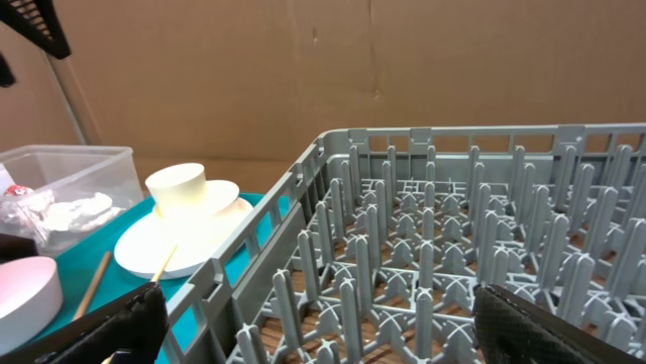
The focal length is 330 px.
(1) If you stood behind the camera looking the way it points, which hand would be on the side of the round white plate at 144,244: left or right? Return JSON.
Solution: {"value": "left"}
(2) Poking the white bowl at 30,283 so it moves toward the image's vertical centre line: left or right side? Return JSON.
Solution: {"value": "left"}
